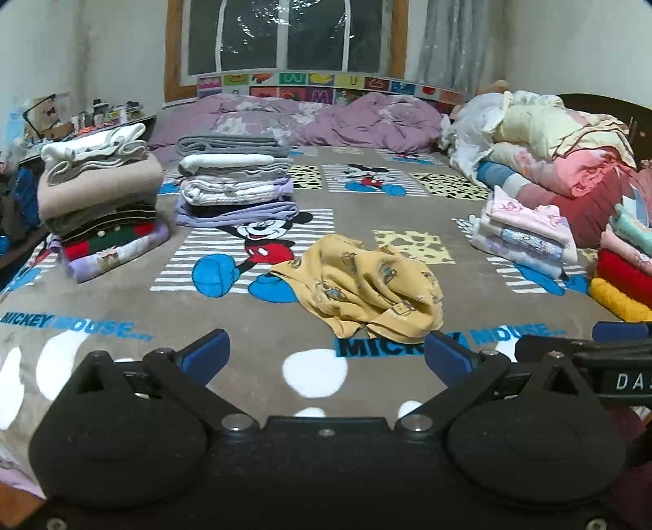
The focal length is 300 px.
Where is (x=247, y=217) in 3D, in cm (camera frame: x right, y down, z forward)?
(-17.3, -9.7, 63.2)

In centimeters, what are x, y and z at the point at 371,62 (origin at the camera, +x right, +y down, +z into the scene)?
(27.0, -125.8, 159.2)

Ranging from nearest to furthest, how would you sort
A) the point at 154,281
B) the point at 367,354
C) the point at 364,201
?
1. the point at 367,354
2. the point at 154,281
3. the point at 364,201

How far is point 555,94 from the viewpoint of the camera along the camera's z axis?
3.634 ft

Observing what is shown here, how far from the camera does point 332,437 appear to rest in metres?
0.056

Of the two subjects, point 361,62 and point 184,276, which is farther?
point 361,62

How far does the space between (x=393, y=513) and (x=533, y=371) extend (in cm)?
7.0

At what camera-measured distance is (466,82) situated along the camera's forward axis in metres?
1.574

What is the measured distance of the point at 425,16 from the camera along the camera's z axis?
4.463 feet

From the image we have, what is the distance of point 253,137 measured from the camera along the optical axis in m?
0.608

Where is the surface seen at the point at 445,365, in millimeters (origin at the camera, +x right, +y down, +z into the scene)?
(48, 42, 114)

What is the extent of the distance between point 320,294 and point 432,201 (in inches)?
22.28

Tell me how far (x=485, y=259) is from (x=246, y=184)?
1.698 ft

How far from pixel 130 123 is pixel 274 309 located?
168.8 cm

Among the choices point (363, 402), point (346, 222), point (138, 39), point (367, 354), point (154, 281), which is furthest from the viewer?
point (138, 39)

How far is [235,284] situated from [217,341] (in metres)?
0.331

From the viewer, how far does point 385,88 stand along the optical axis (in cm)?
161.9

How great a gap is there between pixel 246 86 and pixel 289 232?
1.449 metres

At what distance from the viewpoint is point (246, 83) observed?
60.93 inches

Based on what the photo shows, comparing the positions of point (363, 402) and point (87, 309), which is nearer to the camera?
point (363, 402)

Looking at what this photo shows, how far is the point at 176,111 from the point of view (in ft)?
5.085

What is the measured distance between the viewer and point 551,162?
67.8cm

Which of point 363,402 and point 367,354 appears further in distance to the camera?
point 367,354
